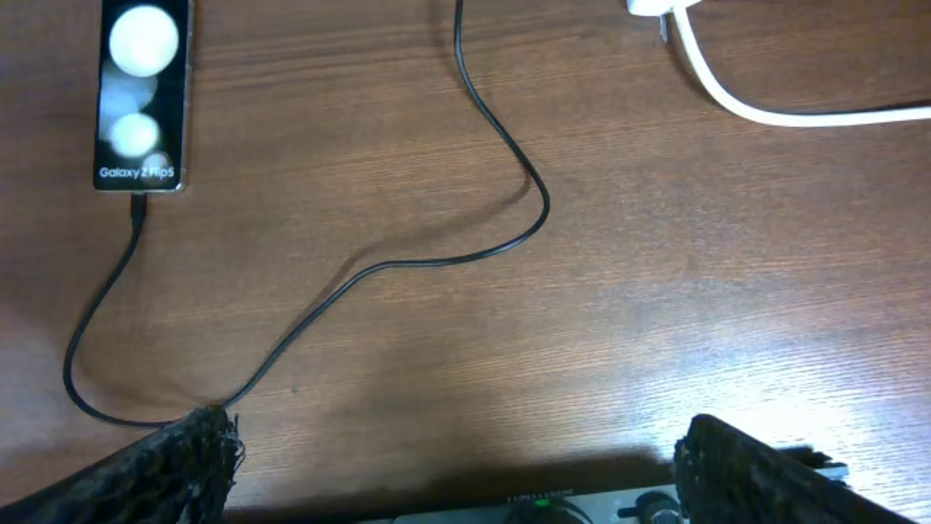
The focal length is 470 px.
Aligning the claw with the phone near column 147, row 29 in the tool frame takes 24.8 cm left and 8.4 cm up.
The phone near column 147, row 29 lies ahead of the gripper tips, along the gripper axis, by 33.4 cm.
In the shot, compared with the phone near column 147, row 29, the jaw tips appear lower.
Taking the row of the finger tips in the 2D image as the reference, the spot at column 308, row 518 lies below it.
